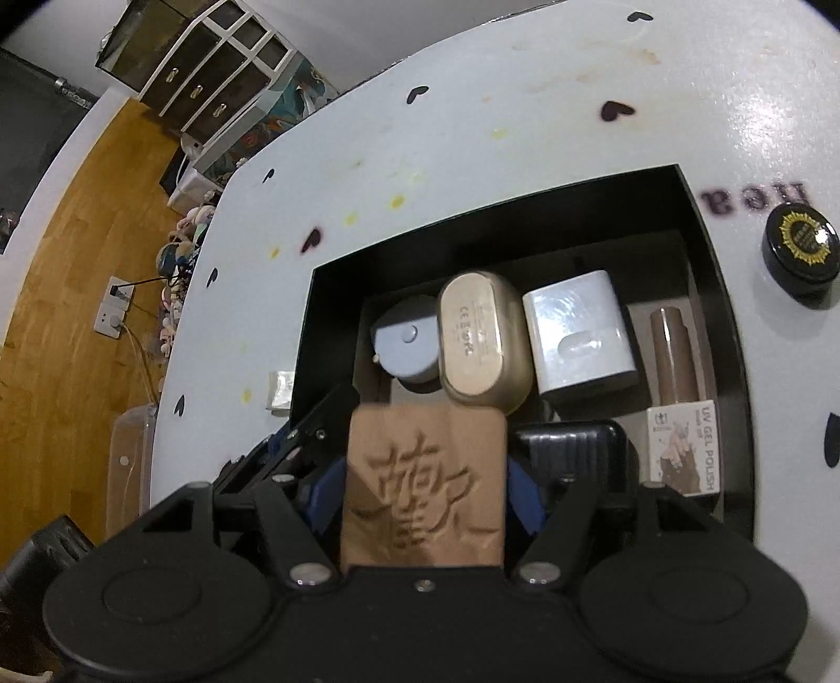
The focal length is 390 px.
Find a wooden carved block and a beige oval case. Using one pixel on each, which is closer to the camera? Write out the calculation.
Wooden carved block: pixel (424, 494), depth ~ 11.0 cm
Beige oval case: pixel (485, 352), depth ~ 17.3 cm
Compare the depths: 11.0 < 17.3
Closer to the camera: wooden carved block
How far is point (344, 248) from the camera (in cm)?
32.1
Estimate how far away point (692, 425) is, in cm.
13.2
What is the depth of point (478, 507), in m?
0.11
